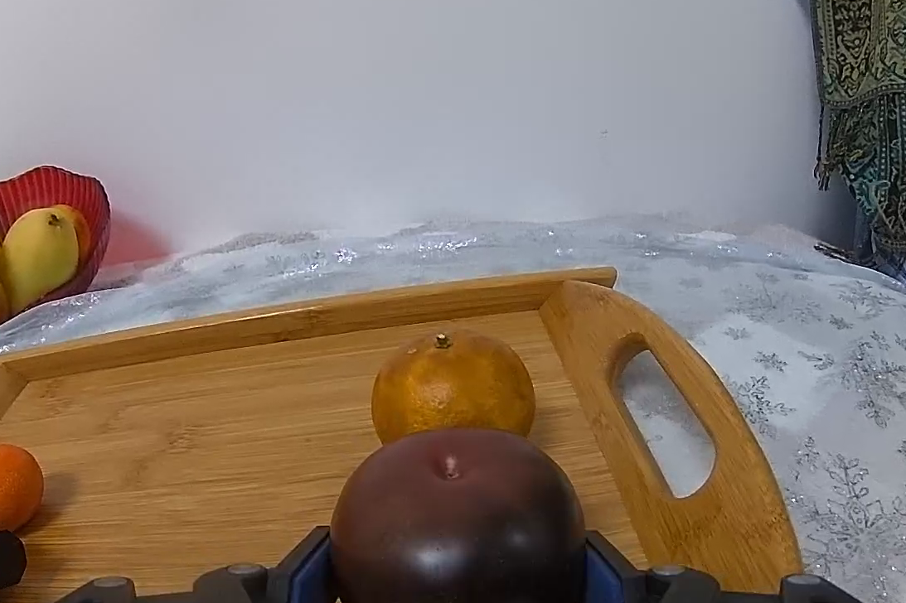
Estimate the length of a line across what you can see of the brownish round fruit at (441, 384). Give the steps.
True span ≈ 5.1 cm
Opposite edges: (373, 388), (531, 379)
Span in pixels = √((531 - 373)² + (388 - 379)²) = 158 px
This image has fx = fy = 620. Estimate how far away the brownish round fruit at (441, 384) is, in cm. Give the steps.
Distance = focal length · true span / span in pixels = 620 · 5.1 / 158 = 20.0 cm
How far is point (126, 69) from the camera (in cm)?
49.9
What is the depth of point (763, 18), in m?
0.480
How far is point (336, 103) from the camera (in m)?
0.536
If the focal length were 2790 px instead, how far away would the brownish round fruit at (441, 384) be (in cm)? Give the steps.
Distance = focal length · true span / span in pixels = 2790 · 5.1 / 158 = 90.1 cm
